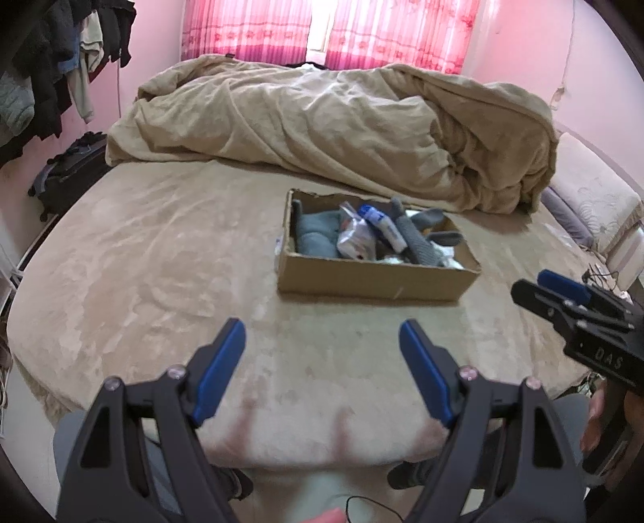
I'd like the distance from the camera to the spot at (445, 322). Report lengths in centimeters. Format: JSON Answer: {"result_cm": 29.4}
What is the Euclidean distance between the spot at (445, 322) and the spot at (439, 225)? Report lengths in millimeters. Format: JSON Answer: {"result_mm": 157}
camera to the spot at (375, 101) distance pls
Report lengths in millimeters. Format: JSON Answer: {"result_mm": 445}
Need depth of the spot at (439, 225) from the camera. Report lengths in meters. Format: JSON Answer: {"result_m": 0.365}
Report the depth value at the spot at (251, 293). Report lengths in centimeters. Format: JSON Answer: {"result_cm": 27.4}
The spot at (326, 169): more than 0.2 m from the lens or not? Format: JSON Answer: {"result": true}
